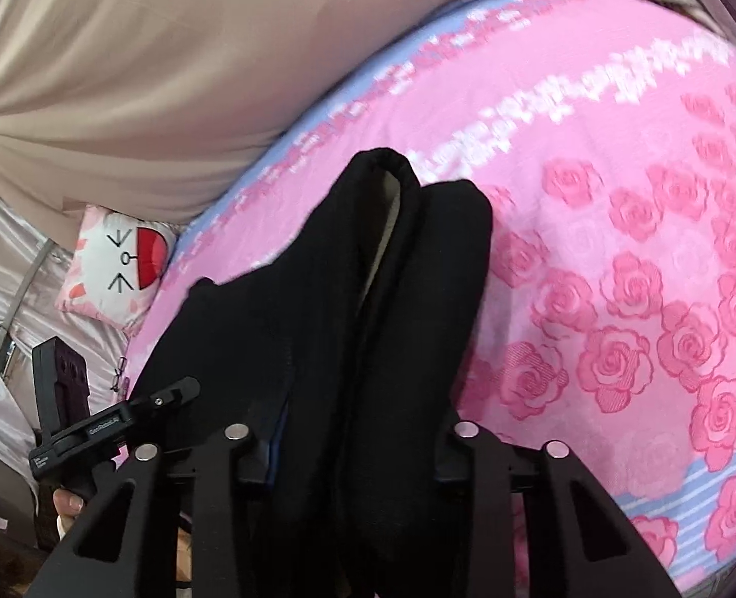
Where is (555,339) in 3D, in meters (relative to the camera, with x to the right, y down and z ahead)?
(0.076, 0.017, 0.110)

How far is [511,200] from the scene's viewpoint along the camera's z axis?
0.514 ft

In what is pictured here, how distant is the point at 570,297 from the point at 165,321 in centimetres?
64.9

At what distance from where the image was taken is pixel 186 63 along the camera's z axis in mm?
339

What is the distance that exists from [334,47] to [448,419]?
53.8 centimetres

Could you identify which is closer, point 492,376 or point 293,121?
point 492,376

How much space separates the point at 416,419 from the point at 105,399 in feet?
3.555

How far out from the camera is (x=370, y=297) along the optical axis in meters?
0.124

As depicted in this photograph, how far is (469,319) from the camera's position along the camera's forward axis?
0.407 ft

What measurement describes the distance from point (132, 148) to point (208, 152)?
188mm

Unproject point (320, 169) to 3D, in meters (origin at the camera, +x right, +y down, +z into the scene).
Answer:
(-0.057, -0.161, 0.363)

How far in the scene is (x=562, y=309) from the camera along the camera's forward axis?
4.46 inches

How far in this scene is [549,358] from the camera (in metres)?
0.108

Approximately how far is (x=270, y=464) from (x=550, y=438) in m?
0.095

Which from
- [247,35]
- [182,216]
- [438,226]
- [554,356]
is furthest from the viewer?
[182,216]

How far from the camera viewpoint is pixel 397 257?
0.132 metres

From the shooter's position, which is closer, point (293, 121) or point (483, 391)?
point (483, 391)

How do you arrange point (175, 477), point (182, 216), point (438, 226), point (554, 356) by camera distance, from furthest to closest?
point (182, 216) → point (438, 226) → point (554, 356) → point (175, 477)

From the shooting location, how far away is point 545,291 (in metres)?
0.122

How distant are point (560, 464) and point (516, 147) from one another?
182 mm

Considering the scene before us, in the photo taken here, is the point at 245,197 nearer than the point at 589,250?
No

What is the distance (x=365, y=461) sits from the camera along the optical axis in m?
0.088

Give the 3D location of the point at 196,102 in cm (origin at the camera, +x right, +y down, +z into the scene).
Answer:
(-29.7, -34.4, 40.8)
